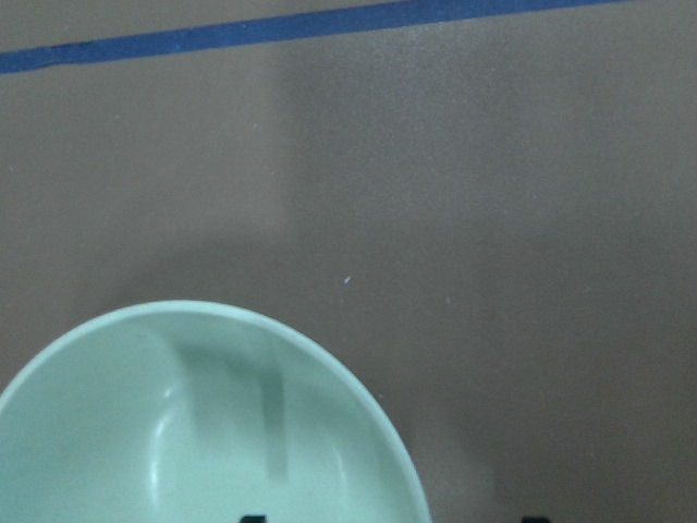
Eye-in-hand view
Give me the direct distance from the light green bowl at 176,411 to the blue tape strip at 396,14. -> 0.169 m.
